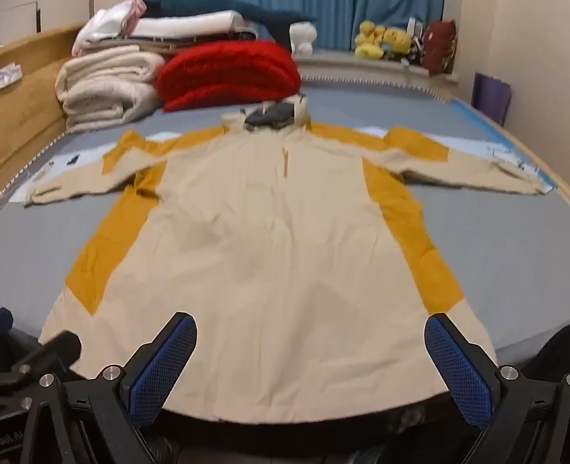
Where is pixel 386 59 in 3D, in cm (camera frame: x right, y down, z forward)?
(59.5, -106.2, 133.5)

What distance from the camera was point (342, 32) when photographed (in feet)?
5.50

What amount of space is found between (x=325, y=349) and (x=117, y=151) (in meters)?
0.73

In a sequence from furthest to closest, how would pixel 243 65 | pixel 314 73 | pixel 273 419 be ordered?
pixel 314 73 > pixel 243 65 > pixel 273 419

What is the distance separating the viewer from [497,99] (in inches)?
40.58

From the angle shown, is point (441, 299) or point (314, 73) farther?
point (314, 73)

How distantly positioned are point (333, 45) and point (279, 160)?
1.79 metres

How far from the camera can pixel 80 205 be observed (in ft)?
1.73

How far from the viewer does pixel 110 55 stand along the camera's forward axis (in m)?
0.81

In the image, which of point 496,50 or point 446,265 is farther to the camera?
point 496,50

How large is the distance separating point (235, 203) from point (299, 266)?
18.5cm

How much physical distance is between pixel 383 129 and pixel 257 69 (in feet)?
1.71

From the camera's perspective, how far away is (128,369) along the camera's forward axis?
0.07 m

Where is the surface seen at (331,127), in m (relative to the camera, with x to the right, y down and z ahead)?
(0.134, -0.312, 0.761)

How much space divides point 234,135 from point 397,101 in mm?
850

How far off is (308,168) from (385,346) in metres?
0.41

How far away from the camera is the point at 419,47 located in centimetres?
125.3

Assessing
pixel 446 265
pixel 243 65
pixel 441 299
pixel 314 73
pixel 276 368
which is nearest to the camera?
pixel 276 368

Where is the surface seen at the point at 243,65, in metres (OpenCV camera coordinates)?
(-0.168, -0.623, 0.876)

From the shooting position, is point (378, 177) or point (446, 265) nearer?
point (446, 265)

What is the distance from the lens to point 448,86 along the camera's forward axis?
129.1cm

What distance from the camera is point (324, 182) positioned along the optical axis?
0.53 m

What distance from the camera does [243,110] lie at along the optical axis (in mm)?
784
